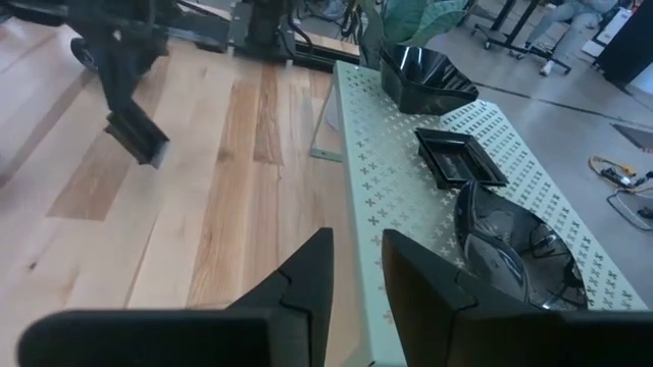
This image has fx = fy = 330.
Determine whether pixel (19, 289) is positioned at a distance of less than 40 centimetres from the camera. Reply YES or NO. YES
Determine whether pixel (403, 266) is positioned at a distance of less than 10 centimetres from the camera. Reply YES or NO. YES
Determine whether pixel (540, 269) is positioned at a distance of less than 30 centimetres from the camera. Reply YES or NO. YES
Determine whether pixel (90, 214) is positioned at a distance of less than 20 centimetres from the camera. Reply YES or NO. NO
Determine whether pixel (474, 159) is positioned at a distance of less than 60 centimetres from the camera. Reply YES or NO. YES
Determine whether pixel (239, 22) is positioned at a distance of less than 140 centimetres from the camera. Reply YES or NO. YES
